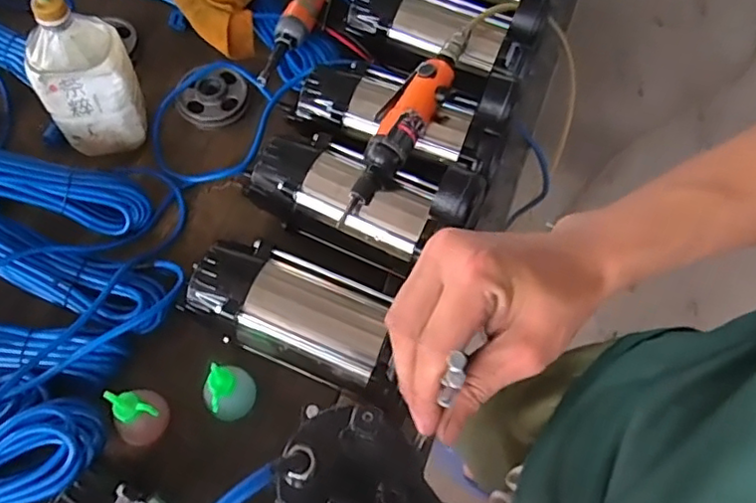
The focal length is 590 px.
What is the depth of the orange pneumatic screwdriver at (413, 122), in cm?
62.2
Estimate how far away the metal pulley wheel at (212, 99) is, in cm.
74.0
